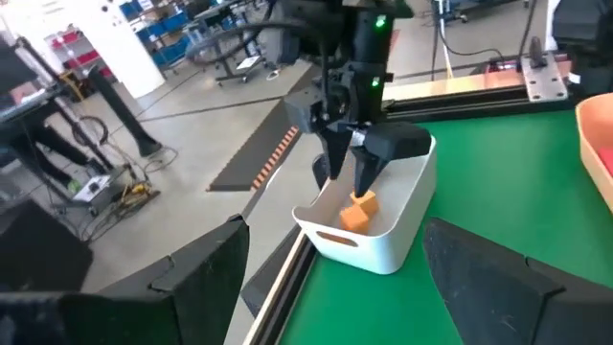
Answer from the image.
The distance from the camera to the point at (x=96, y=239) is 2.4 m.
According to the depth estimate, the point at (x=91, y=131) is 2.8 m from the camera.
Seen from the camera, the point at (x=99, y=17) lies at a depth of 4.5 m.
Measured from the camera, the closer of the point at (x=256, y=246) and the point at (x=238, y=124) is the point at (x=256, y=246).
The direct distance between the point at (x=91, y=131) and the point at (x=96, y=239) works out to 1.1 m.
